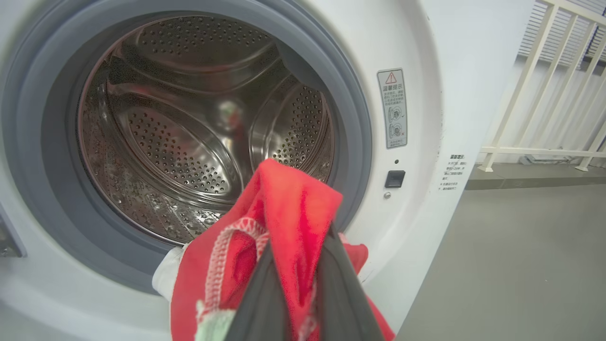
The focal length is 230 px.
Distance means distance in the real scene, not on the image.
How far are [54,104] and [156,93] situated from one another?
0.35 m

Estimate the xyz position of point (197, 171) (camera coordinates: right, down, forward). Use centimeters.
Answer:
(-27.3, -2.9, 58.4)

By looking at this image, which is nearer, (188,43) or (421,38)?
(421,38)

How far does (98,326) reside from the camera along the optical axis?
26.1 centimetres

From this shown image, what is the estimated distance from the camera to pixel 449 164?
0.26 meters

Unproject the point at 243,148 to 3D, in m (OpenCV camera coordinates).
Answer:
(-0.151, -0.084, 0.575)

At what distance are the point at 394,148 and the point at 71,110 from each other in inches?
13.27

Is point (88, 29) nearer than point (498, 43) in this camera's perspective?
Yes

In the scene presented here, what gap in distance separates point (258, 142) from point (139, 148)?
27.9cm

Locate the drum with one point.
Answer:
[189,132]

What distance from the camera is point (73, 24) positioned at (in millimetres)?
146

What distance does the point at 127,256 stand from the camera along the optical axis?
0.847ft

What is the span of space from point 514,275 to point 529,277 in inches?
2.15

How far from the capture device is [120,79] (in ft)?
1.50

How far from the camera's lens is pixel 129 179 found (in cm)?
48.8

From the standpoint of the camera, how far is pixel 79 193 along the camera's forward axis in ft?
0.77

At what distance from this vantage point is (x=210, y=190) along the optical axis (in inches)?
24.22

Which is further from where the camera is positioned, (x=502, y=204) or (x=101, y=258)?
(x=502, y=204)
